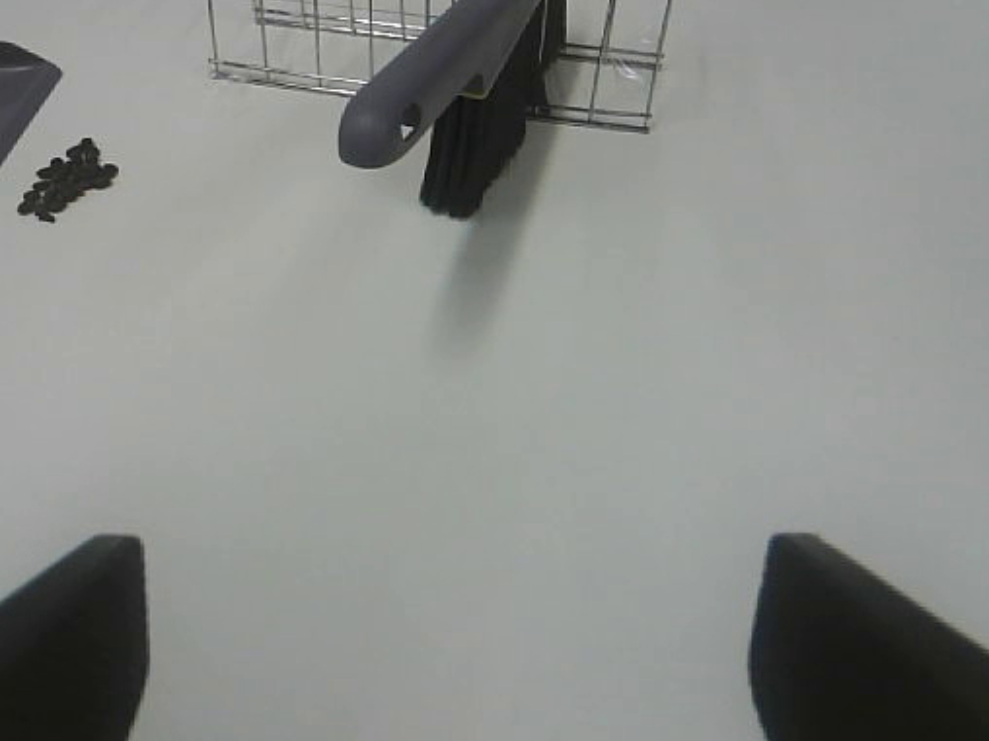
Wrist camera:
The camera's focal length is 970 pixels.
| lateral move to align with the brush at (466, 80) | Right 15 millimeters |
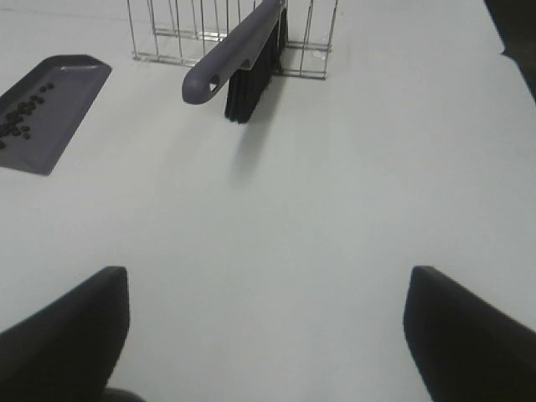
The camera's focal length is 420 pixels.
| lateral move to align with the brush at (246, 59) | Left 16 millimeters |
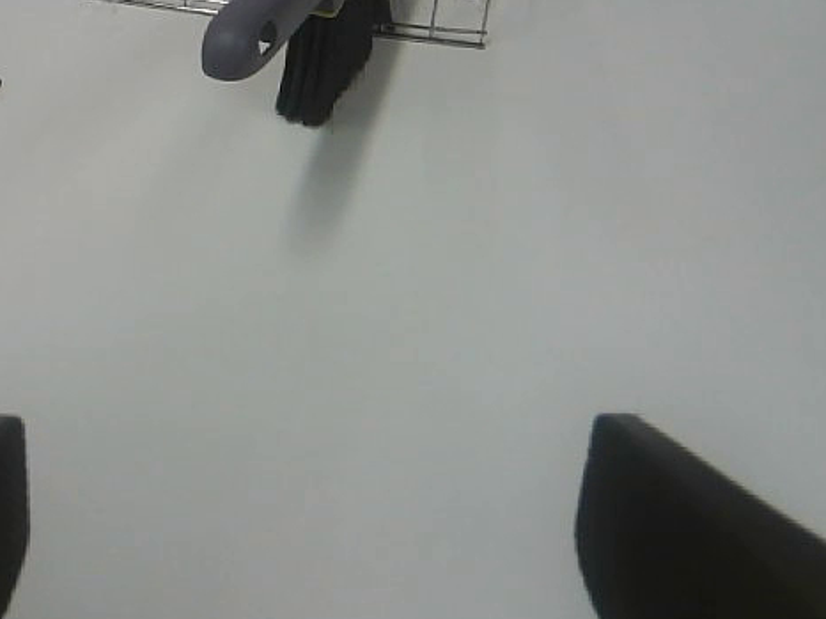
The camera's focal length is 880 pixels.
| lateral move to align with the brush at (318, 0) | Right 15 millimeters |
